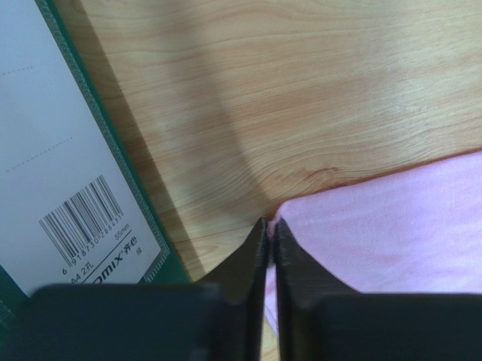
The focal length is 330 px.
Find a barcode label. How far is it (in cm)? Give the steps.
Location: (84, 218)
Edge pixels: (54, 245), (115, 199)
Span in the image = sqrt((115 - 54)^2 + (245 - 199)^2) = 76 px
Real span: about 2.4 cm
Distance from the camera = focal length * real span / span in the image = 330 * 2.4 / 76 = 10.4 cm
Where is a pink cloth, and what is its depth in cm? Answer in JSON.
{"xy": [470, 223], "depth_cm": 15.3}
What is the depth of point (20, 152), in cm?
8.3
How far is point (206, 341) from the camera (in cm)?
3.0
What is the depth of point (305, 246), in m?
0.16
